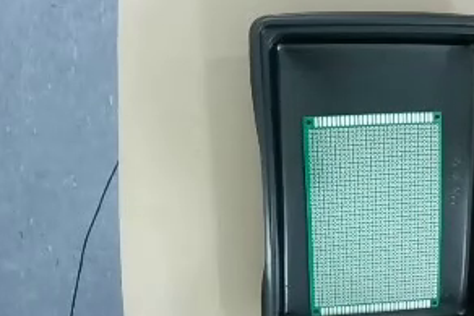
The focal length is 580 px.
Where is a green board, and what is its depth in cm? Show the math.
Pixel: (370, 166)
Opposite edges: (371, 115), (379, 311)
Apparent size = √((379 - 371)² + (311 - 115)²) = 196 px
Actual size ≈ 11.7 cm
Depth = focal length · actual size / apparent size = 580 · 11.7 / 196 = 34.6 cm
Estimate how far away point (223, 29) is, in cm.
30.6
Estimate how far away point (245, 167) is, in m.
0.33
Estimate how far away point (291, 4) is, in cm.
30.1
